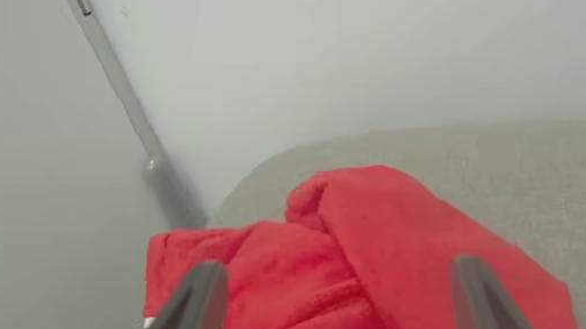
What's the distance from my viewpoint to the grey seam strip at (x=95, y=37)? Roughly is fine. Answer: ~28 inches.
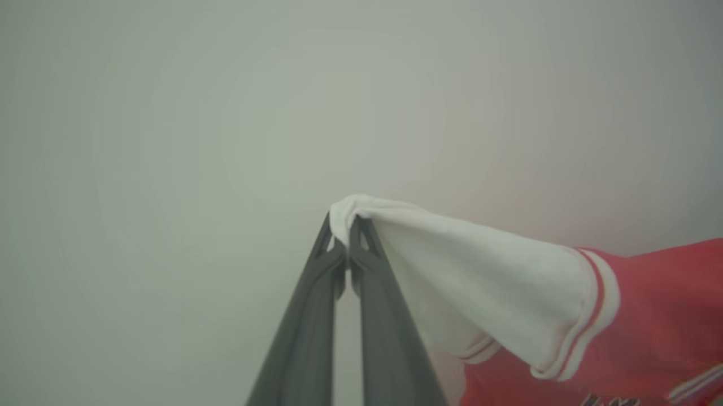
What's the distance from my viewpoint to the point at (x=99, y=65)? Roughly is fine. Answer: ~9 inches.
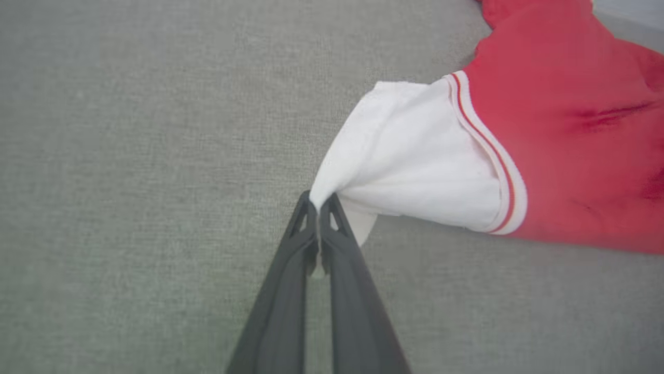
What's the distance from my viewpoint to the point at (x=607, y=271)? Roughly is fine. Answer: ~6 inches.
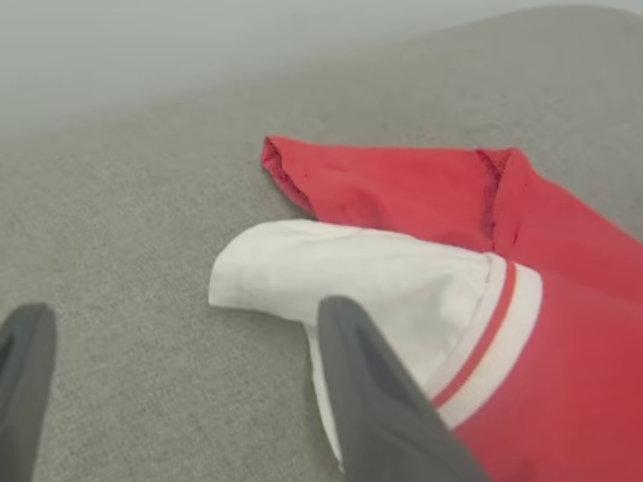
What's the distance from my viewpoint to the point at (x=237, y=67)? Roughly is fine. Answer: ~25 inches.
